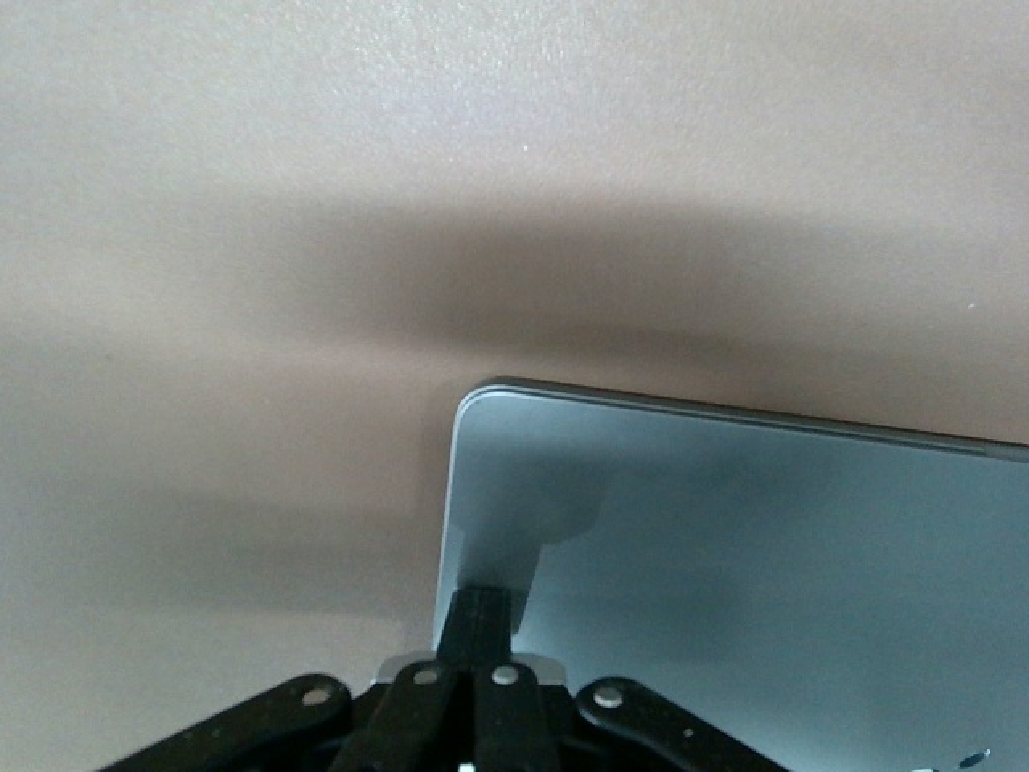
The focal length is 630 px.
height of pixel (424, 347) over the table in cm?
0.0 cm.
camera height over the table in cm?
13.6 cm.
